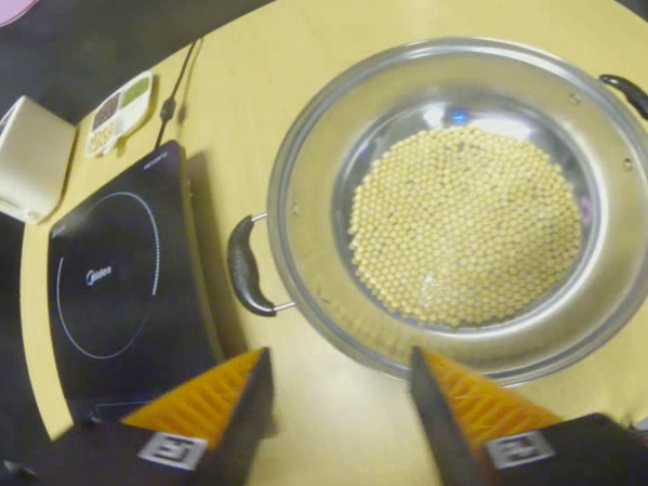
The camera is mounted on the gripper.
Which object lies further away from the lens, pixel x=255, y=323 or the pot at x=468, y=207? Pixel x=255, y=323.
Does pixel x=159, y=412 sit beyond the 40 mm mark from the camera? Yes.
How much distance separates the camera from pixel x=187, y=347? (in millimetres) 260 mm.
Relative to the camera, is pixel x=420, y=62 farther off than pixel x=109, y=322? No.
what is distance of the worktop at x=342, y=434 to the camera
(in millimetres) 248 mm.
Is pixel x=474, y=153 less than 200 mm out from the lens? No.
Need depth of pixel x=355, y=367 from the camera. (in millimetres) 262 mm.
